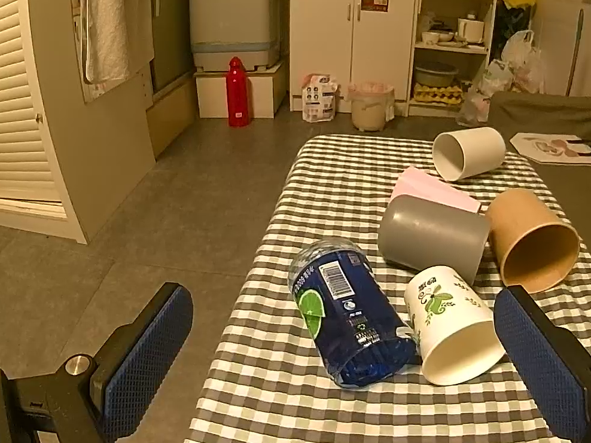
- Estimate the blue bottle's real width, not how big it looks in the image. Use centimetres. Leave out the unit.
= 6.0
- The checked tablecloth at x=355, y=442 is how far from the blue bottle at x=347, y=314? Use centimetres. Leave out the unit.
= 9.5
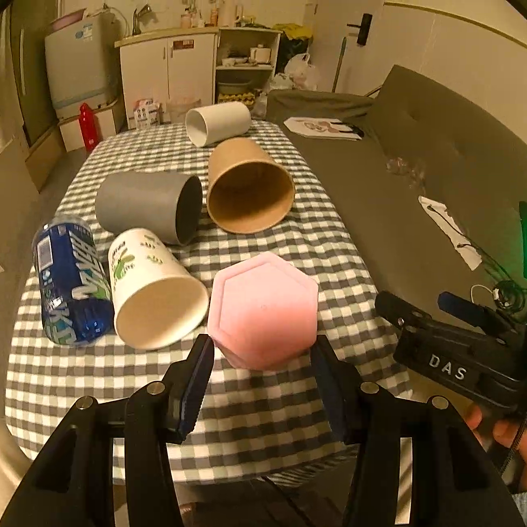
- Estimate the pink hexagonal cup at x=264, y=310's real width, not how big it looks in the image. Use centimetres. Leave out the unit.
= 4.9
- The white printed paper cup at x=153, y=292 is how far from the grey cup at x=149, y=205? Use centimetres. Leave out the unit.
= 9.4
